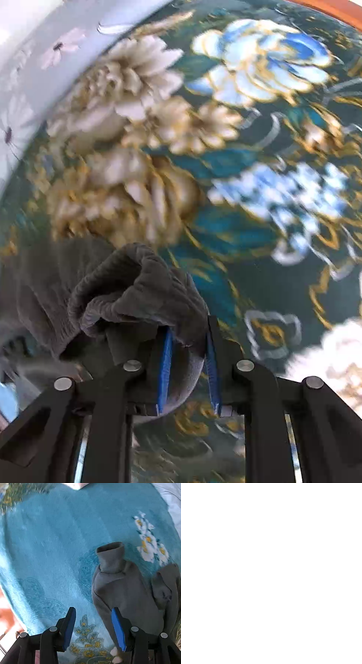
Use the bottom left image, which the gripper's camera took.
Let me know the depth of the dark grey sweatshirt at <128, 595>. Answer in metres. 0.250
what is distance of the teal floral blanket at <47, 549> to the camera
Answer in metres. 0.239
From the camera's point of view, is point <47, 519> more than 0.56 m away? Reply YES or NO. NO
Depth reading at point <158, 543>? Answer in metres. 0.293
